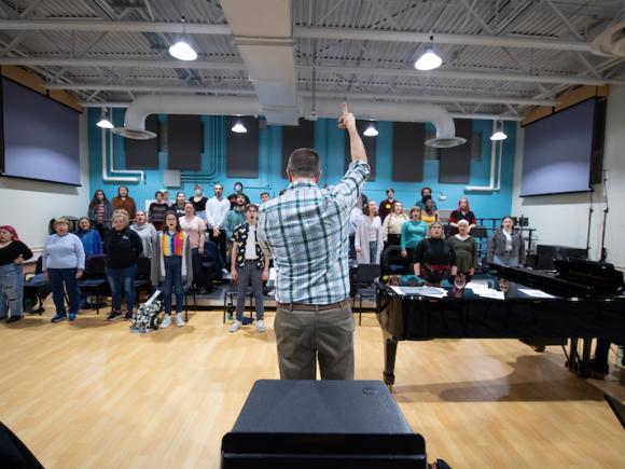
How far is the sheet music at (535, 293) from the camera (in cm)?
282.0
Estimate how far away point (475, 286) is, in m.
3.102
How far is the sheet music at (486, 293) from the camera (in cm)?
275.0
